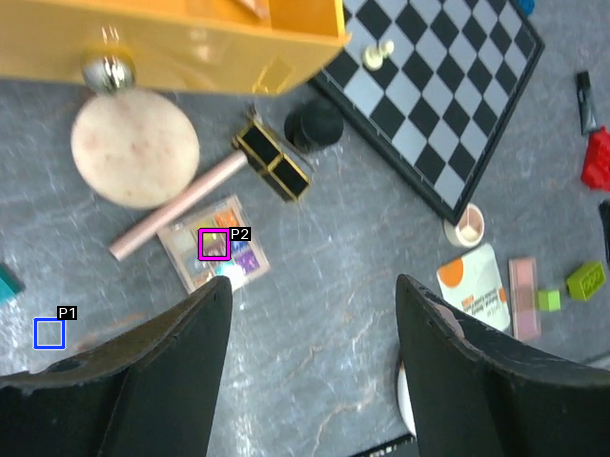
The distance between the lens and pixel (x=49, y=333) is 28.8 cm.
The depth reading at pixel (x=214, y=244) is 33.9 cm.
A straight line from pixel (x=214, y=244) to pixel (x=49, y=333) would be 13.0 cm long.
